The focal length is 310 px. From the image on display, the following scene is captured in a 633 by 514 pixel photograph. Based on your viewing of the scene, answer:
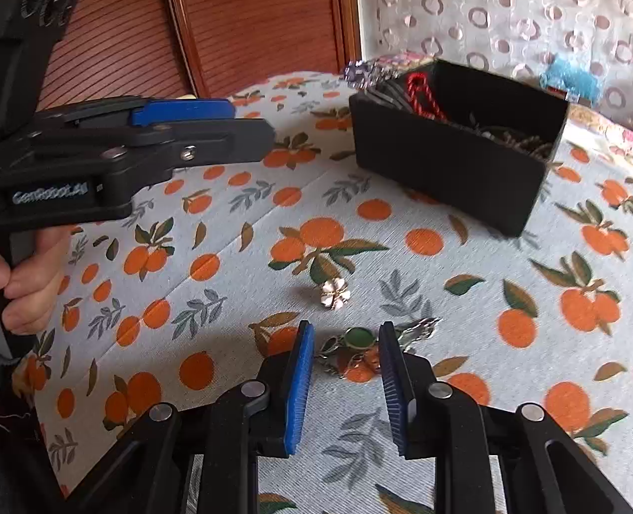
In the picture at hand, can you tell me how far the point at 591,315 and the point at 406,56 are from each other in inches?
56.52

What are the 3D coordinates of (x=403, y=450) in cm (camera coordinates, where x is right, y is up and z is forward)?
(2.1, -4.9, 6.4)

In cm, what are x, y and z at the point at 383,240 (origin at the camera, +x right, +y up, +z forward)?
(3.8, 0.9, 17.0)

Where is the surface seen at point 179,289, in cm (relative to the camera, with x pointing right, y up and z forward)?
(-8.4, -2.0, 17.4)

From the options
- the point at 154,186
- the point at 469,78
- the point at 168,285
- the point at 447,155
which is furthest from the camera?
the point at 154,186

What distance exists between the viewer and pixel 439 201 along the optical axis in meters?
0.18

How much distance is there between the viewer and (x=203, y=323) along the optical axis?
0.510 feet

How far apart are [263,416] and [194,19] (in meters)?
0.97

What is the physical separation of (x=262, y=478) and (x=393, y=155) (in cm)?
19.1

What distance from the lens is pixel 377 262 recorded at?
16.2cm

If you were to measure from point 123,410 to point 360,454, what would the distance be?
12.5 cm

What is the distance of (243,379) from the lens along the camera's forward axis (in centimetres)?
13.3

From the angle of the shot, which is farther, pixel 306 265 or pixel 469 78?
pixel 469 78

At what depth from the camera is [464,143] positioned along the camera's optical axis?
0.456 ft

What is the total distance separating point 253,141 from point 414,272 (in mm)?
101

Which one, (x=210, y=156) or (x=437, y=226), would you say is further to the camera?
(x=437, y=226)

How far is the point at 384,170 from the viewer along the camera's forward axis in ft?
0.66

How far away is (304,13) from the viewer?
895mm

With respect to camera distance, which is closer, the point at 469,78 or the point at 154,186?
the point at 469,78

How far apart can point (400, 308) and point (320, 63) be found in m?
1.26

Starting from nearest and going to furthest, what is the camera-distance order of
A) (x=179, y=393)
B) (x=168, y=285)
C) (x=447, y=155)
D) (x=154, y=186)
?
(x=179, y=393) → (x=447, y=155) → (x=168, y=285) → (x=154, y=186)

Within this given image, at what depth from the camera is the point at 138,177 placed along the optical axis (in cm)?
7.7

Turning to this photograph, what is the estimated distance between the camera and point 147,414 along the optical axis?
65mm
